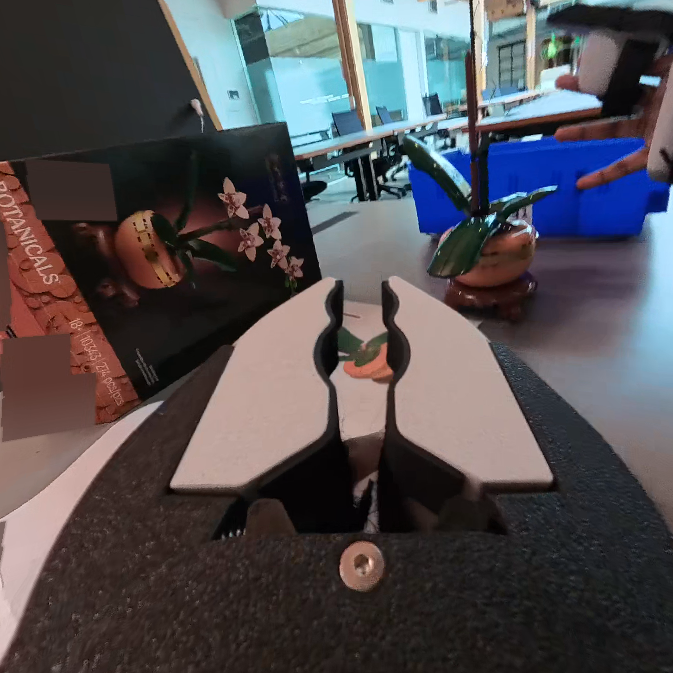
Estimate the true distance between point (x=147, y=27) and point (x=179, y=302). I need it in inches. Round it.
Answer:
about 13 inches
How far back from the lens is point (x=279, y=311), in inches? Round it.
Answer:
about 4 inches
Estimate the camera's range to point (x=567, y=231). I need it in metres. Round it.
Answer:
about 0.42 metres
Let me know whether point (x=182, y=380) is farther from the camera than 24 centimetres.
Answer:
yep
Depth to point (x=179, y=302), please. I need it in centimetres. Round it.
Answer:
about 33 centimetres
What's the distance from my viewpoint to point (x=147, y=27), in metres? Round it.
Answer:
about 0.40 metres
